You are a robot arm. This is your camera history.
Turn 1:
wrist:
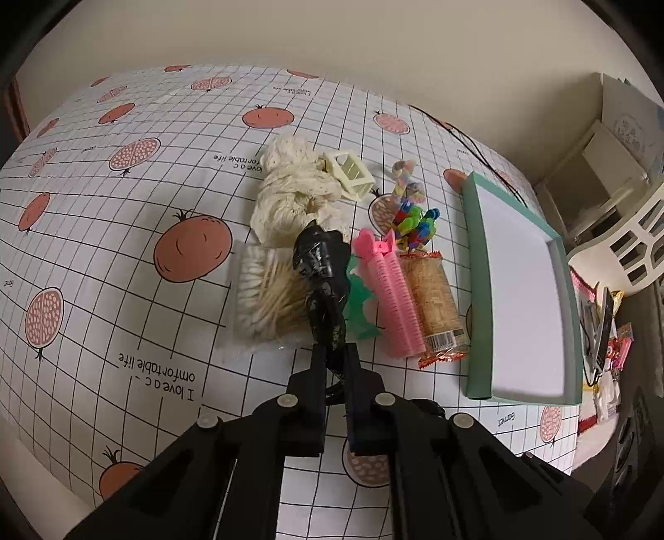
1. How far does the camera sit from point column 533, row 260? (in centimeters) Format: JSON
{"value_cm": 29}
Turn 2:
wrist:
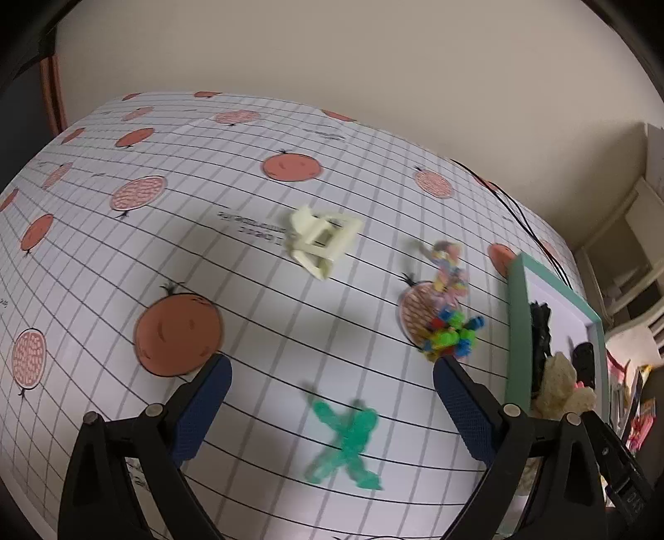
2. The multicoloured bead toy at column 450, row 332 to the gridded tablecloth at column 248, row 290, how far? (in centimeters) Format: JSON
{"value_cm": 14}
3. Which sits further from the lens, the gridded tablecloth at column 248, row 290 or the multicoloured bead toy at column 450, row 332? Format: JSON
{"value": "gridded tablecloth"}
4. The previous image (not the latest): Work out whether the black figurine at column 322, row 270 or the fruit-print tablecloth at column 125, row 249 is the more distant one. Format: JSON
{"value": "fruit-print tablecloth"}
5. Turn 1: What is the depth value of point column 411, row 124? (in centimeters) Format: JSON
{"value_cm": 36}
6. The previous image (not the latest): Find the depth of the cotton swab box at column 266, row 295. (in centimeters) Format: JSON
{"value_cm": 16}
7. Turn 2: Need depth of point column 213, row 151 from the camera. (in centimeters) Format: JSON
{"value_cm": 26}
